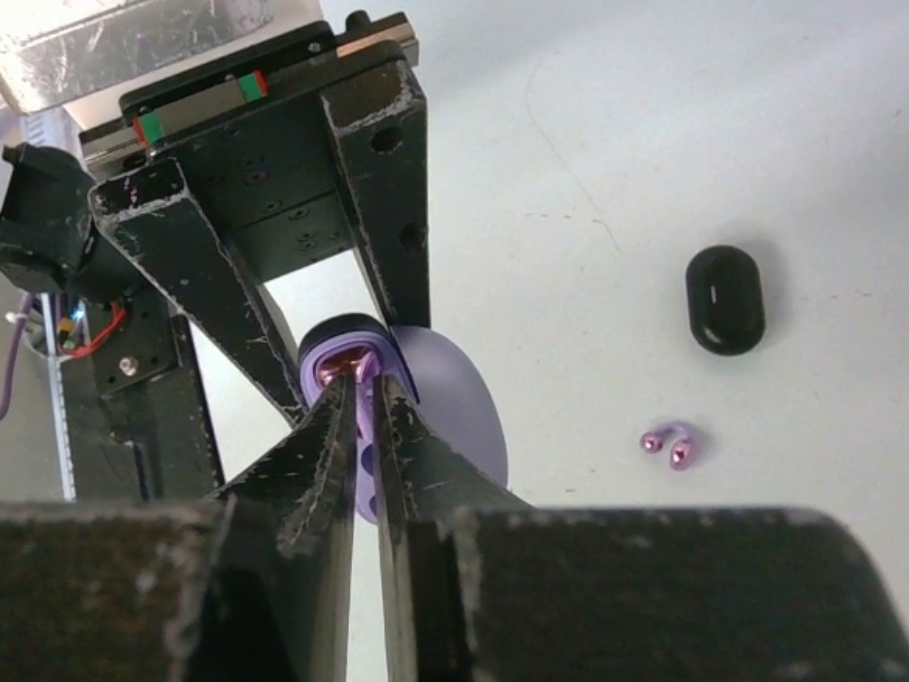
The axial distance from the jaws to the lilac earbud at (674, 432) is 4 in.
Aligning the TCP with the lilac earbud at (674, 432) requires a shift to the right.
